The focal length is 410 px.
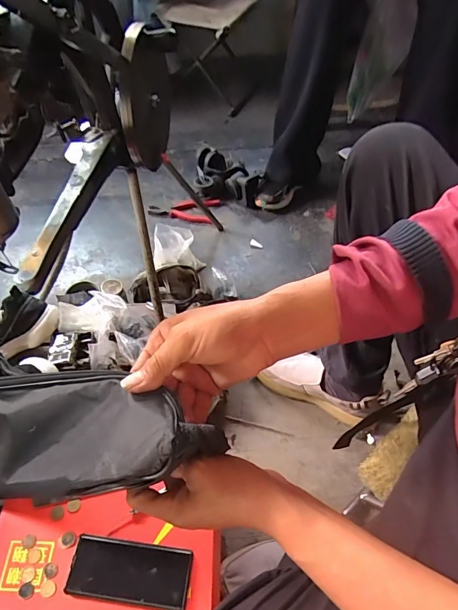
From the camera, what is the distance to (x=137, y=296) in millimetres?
916

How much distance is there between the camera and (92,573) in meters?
0.495

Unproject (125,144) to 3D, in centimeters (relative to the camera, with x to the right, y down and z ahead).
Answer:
(-14.4, -21.6, 59.9)

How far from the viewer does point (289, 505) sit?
298mm

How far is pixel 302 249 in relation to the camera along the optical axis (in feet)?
3.411

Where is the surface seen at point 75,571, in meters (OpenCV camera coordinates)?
(-0.206, 0.358, 0.497)

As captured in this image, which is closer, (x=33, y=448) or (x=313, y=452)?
(x=33, y=448)

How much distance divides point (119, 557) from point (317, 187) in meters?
1.003

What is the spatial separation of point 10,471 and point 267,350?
0.270 meters

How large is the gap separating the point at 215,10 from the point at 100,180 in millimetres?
873

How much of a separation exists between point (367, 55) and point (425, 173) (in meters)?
0.634

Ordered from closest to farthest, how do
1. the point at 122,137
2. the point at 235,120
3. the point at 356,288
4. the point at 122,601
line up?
the point at 356,288, the point at 122,601, the point at 122,137, the point at 235,120

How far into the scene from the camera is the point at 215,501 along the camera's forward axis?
0.307 metres

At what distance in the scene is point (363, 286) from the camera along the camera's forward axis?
1.099 feet

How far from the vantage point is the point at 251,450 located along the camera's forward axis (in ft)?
2.443

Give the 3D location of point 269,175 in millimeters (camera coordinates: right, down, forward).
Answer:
(104, -328, 1137)

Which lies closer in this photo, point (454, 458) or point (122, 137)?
point (454, 458)

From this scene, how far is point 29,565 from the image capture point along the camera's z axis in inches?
19.93

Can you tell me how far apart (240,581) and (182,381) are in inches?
16.29

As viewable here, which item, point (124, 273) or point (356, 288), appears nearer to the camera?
point (356, 288)

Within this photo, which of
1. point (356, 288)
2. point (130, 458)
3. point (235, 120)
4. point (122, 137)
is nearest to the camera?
point (130, 458)

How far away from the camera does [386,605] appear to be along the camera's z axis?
0.808ft

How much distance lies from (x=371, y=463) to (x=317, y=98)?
84.3 centimetres
